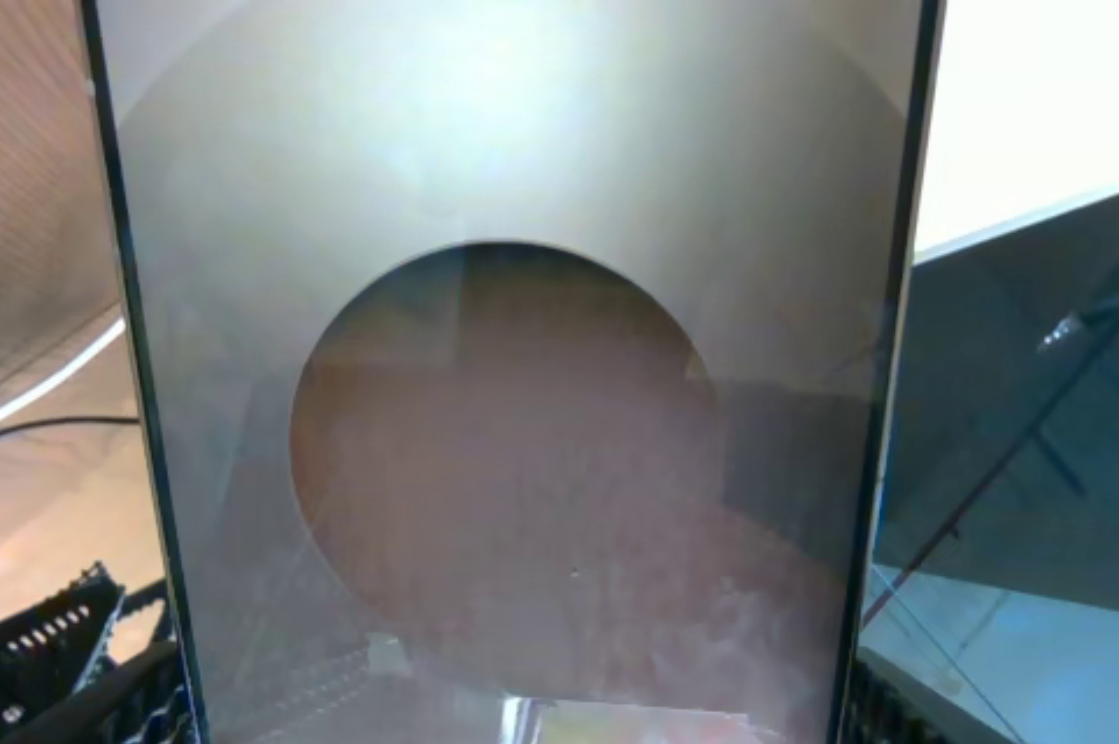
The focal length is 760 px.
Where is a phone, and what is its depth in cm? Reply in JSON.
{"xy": [515, 224], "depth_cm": 7.5}
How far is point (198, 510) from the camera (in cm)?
8.4
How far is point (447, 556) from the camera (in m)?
0.086
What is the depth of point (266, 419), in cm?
8.1
